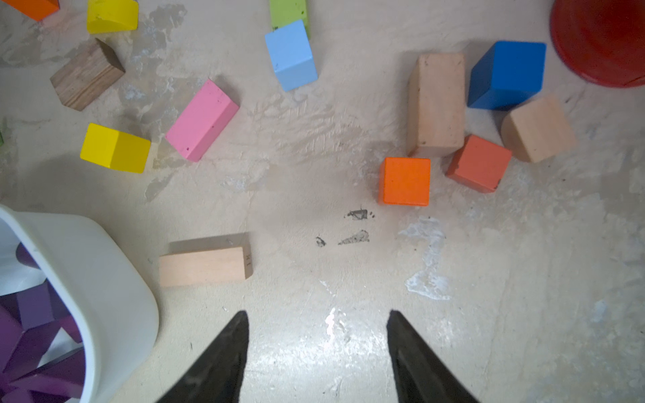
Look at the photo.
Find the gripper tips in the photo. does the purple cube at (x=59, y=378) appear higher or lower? In the photo, the purple cube at (x=59, y=378) appears lower than the gripper tips.
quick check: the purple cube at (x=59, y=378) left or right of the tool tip Left!
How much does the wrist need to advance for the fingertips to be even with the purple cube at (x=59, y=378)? Roughly 3.7 centimetres ahead of the tips.
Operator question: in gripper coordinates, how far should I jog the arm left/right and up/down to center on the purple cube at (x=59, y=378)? Shift 20.7 centimetres to the left and 11.1 centimetres down.
